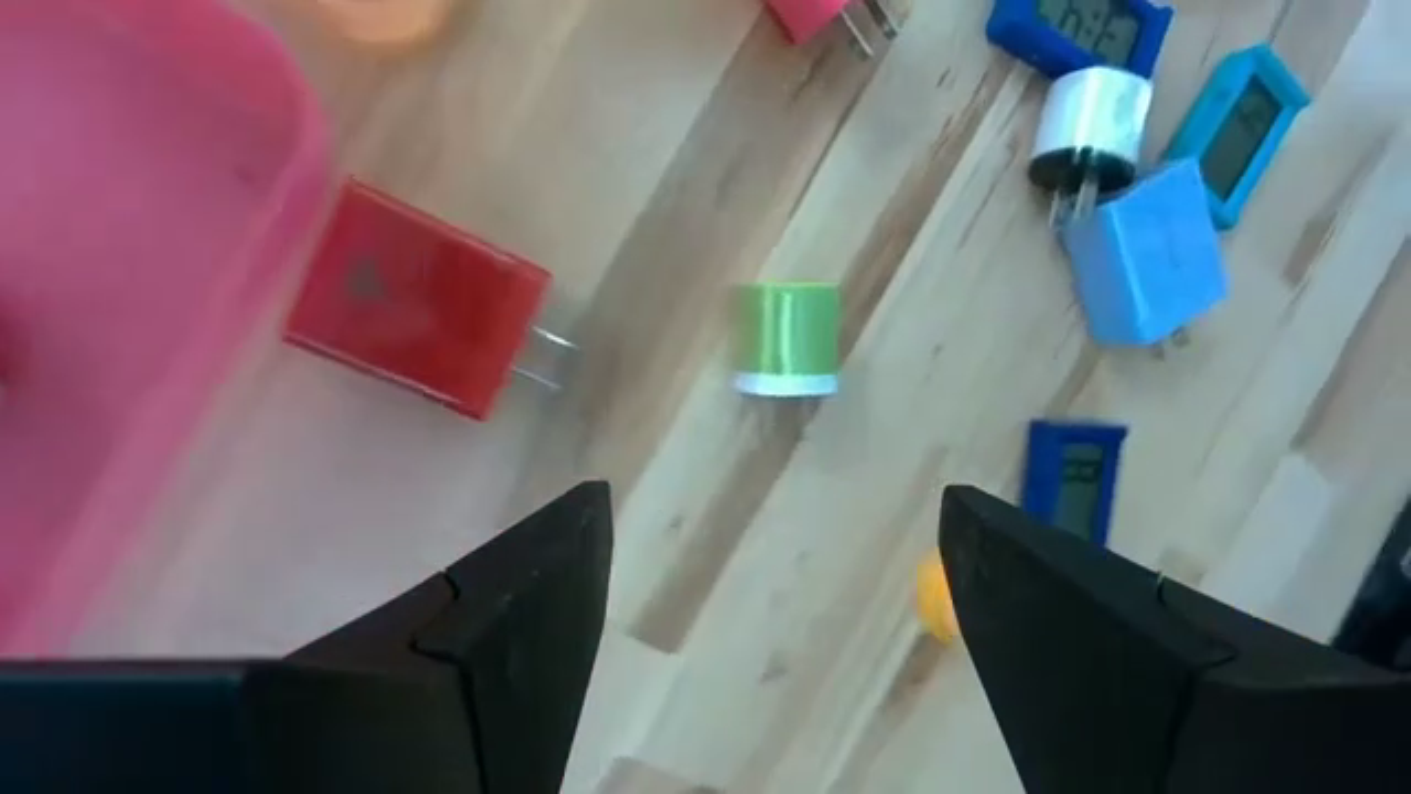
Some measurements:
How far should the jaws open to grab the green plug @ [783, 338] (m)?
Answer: 0.033 metres
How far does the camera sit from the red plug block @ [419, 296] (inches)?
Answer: 7.3 inches
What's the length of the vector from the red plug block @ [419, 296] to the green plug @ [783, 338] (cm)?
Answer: 10.2 centimetres
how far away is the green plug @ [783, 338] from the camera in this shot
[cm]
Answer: 21.4 centimetres
